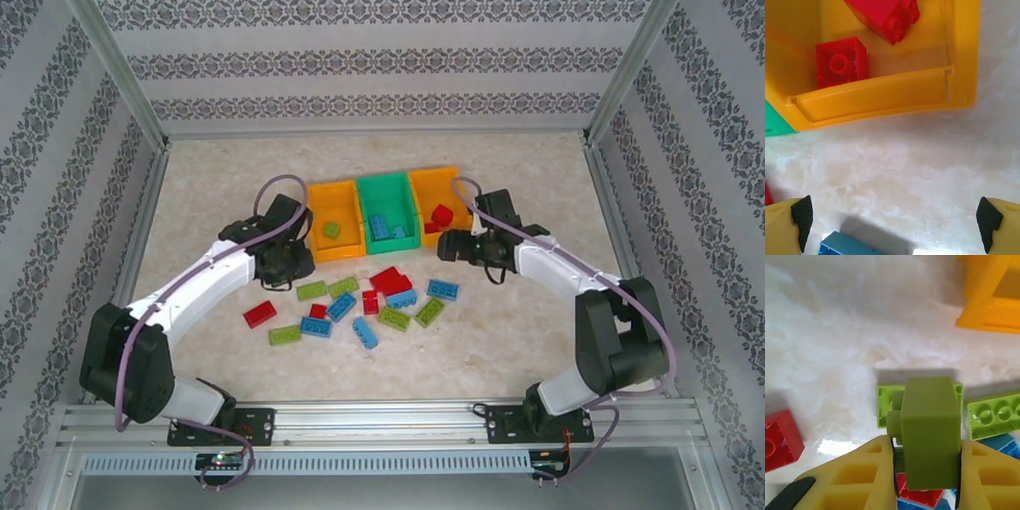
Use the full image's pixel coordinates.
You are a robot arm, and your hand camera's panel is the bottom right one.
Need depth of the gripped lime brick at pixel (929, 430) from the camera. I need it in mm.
77mm
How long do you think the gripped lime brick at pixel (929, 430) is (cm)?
4.2cm
